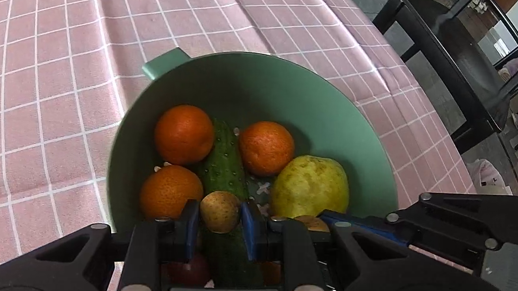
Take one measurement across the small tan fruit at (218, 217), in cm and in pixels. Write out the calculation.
Actual span ~ 2.1 cm
Opposite edges: (217, 233), (221, 191)
Span in pixels = sqrt((221 - 217)**2 + (233 - 191)**2) = 42 px
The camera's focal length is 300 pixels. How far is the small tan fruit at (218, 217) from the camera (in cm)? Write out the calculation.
Distance from the camera = focal length * actual span / span in pixels = 300 * 2.1 / 42 = 15.0 cm
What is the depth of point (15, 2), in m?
0.283
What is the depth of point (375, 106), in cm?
34.4
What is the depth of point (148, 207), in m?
0.180
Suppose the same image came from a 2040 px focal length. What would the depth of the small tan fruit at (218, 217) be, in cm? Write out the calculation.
Distance from the camera = focal length * actual span / span in pixels = 2040 * 2.1 / 42 = 102.0 cm
